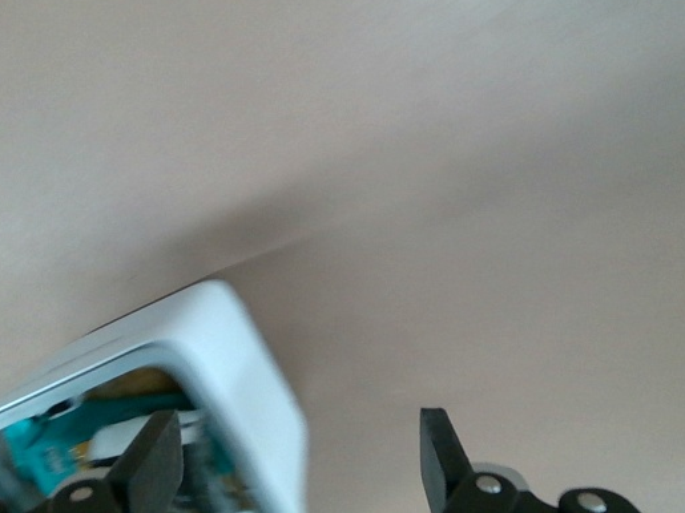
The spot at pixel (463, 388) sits 389 mm from the camera.
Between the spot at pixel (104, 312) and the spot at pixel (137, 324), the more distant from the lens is the spot at pixel (104, 312).
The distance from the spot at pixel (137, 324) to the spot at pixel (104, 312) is 79 mm.
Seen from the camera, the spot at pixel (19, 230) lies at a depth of 351 mm.
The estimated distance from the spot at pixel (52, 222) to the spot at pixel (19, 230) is 25 mm.
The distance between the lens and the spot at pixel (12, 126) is 332 mm.
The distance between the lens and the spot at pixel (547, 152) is 342 mm.
